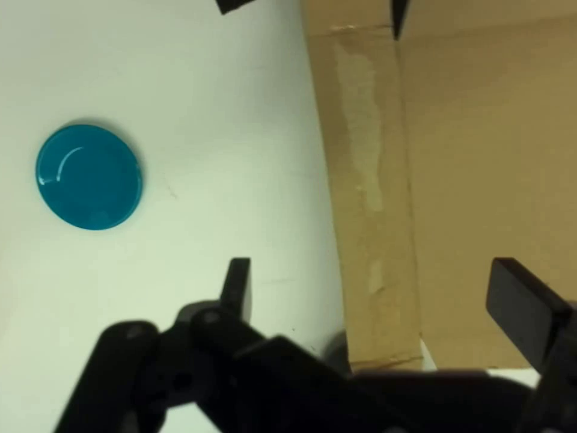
what is distance of the point at (455,171) to the camera -> 32.3 cm
Out of the point at (425,186) and the point at (85,169), which is closer in? -> the point at (425,186)
What's the length of the vector from the point at (172,36) to the point at (259,32)? -> 7.8 cm
